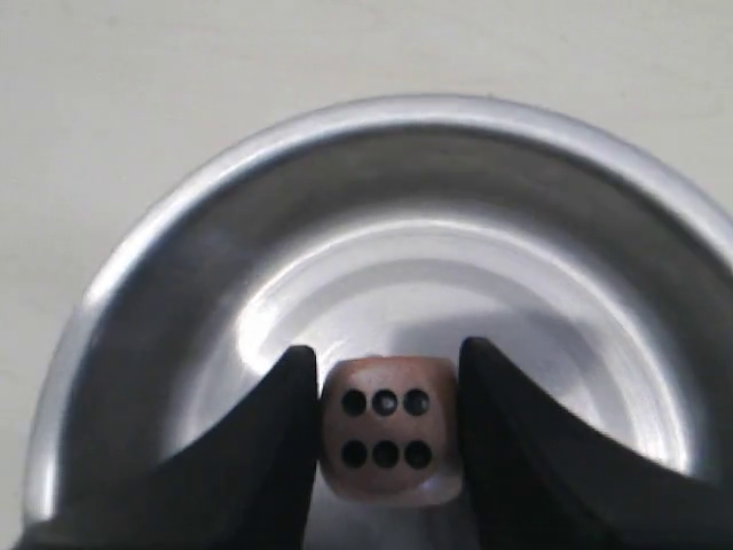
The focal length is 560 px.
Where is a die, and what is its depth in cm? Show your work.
Pixel: (387, 407)
Endpoints: (391, 358), (391, 504)
Size in pixels = 504 - 358 = 146 px
True size ~ 2.7 cm
Distance from the camera = focal length * true size / size in pixels = 560 * 2.7 / 146 = 10.4 cm
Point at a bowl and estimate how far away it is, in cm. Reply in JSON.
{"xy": [385, 226], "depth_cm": 17.1}
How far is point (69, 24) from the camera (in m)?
0.219
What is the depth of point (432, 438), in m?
0.109
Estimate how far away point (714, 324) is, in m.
0.127
